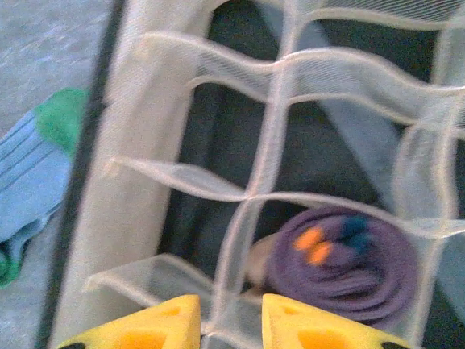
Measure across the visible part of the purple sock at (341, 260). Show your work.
Actual size ≈ 5.9 cm
Edge pixels: (277, 238), (415, 287)
Size in the image = sqrt((415 - 277)^2 + (287 - 238)^2) = 146 px
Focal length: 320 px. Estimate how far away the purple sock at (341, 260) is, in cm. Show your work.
Depth = focal length * actual size / size in the image = 320 * 5.9 / 146 = 12.9 cm
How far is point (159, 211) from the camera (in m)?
0.223
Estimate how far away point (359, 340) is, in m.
0.064
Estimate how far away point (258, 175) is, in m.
0.222
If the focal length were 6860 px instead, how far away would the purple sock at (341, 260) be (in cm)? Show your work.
Depth = focal length * actual size / size in the image = 6860 * 5.9 / 146 = 277.2 cm
